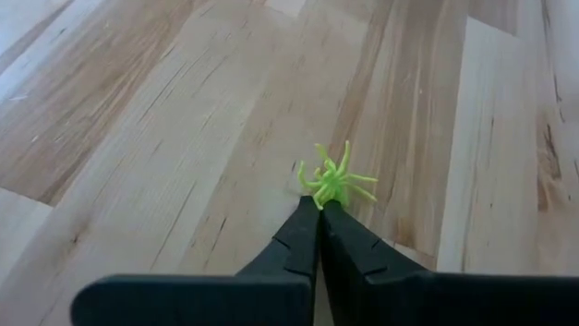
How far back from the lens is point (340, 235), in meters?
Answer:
0.076
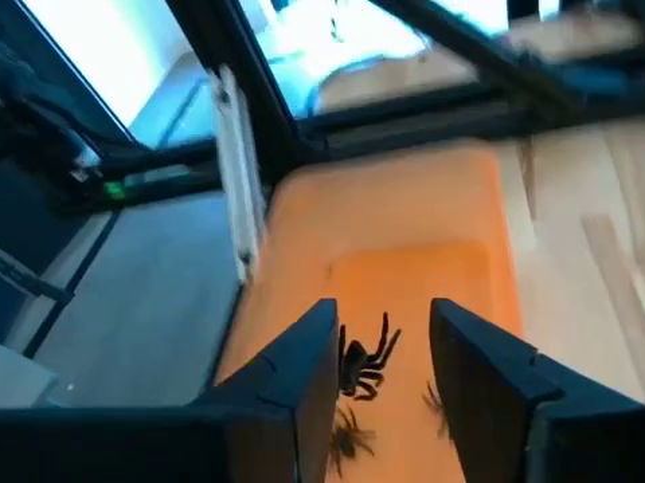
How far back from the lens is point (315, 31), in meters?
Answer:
2.945
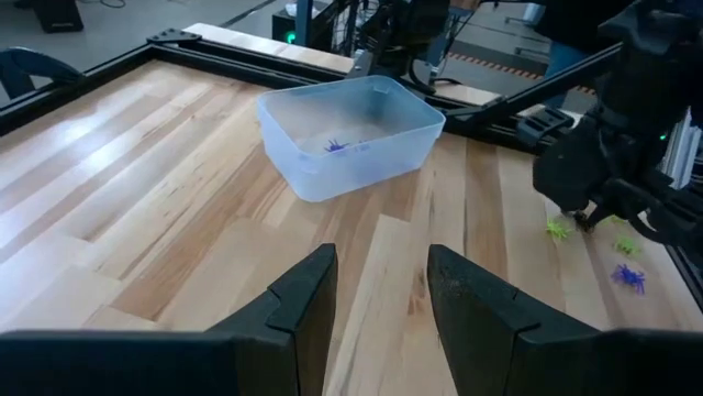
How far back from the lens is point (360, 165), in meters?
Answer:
0.366
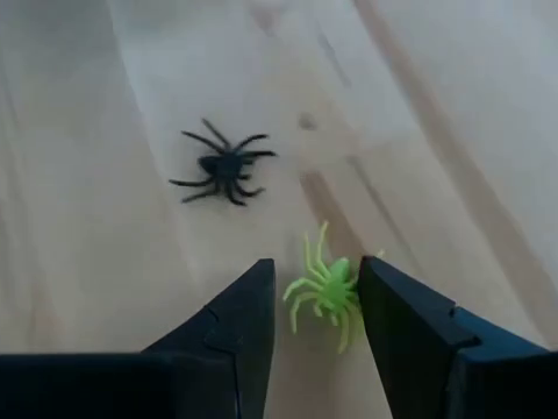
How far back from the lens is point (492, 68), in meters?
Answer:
0.123
